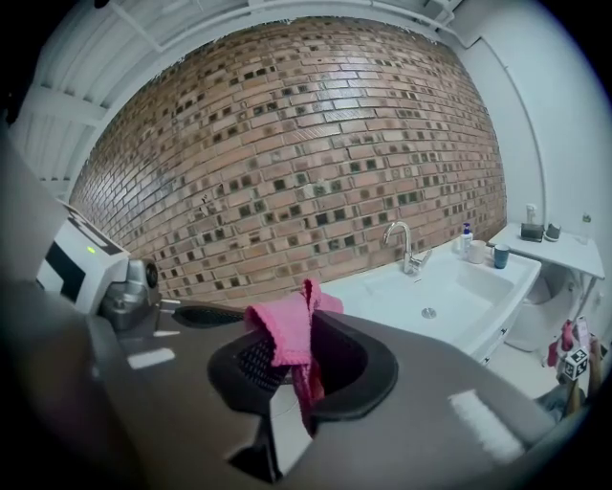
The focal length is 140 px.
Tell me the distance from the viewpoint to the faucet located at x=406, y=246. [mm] It's 552 mm away.
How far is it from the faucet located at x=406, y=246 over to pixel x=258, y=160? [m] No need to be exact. That's roughly 0.72 m.
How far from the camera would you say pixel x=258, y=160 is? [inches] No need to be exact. Roughly 21 in.
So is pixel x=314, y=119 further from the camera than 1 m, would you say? no
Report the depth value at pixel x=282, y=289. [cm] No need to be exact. Somewhere near 65 cm.
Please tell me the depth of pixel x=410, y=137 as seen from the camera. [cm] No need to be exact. Its depth is about 51 cm.
